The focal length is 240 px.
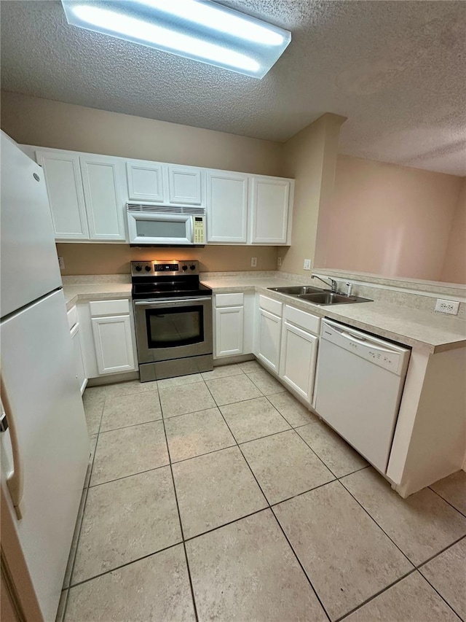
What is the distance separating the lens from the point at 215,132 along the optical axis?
2.76 m

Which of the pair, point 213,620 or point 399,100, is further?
point 399,100

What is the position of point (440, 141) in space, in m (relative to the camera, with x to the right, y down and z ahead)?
(2.59, -2.11, 3.01)

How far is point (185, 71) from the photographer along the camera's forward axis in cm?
182

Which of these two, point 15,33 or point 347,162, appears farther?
point 347,162

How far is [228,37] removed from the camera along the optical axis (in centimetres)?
143

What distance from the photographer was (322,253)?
8.77ft

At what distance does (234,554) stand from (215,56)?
9.03 ft

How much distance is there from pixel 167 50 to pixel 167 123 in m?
1.21

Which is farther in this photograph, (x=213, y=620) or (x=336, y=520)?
(x=336, y=520)

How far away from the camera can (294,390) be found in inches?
85.0

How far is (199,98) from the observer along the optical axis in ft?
7.06

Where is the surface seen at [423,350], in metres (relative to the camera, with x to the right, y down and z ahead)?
(0.90, 0.19, 1.14)

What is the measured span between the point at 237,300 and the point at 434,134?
301 cm

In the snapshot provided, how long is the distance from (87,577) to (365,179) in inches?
191

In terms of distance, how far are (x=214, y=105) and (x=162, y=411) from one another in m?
2.80

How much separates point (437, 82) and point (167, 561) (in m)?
3.53

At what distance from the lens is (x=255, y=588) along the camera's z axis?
99cm

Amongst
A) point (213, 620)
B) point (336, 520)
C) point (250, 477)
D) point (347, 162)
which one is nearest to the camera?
point (213, 620)

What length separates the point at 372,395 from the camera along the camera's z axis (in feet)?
4.58

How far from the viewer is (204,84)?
1961mm

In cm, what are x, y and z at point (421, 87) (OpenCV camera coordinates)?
(150, -178, 193)

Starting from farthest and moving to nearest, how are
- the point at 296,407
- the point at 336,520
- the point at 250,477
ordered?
the point at 296,407 → the point at 250,477 → the point at 336,520
